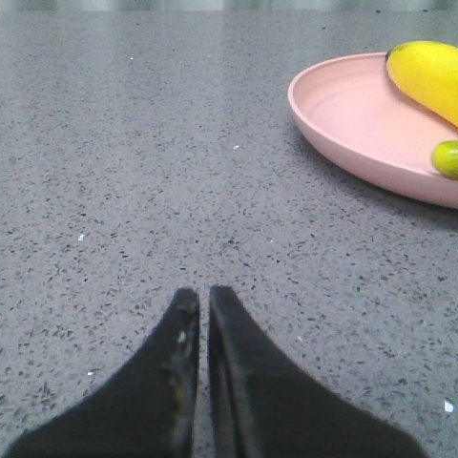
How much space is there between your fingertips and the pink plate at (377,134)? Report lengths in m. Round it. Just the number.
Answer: 0.24
